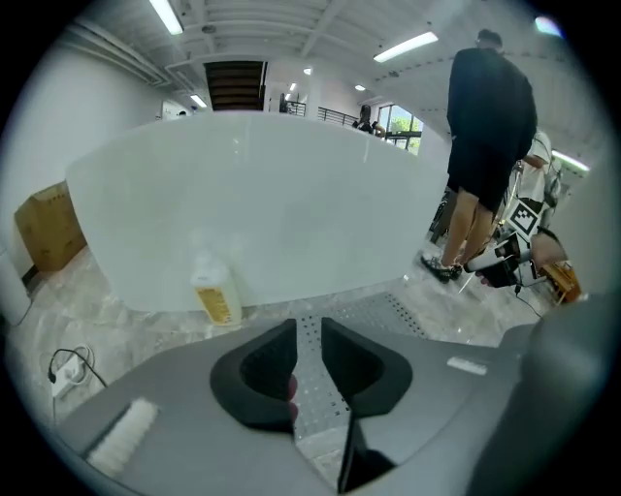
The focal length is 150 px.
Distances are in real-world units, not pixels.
1. How far does point (404, 172) sit from point (210, 245)?
About 63 cm.
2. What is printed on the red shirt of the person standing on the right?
The shirt is black, not red.
3. Point (277, 191) from the spot at (374, 313), distance?
About 54 cm, straight-line.
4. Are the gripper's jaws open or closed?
Slightly open.
5. From this vantage point, how far off is the spot at (374, 313)?
51 cm or so.
6. camera to point (401, 171) distance pls
Somewhere near 41 cm.
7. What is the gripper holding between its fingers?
Nothing clearly visible.
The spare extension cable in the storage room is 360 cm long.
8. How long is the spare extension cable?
360 cm
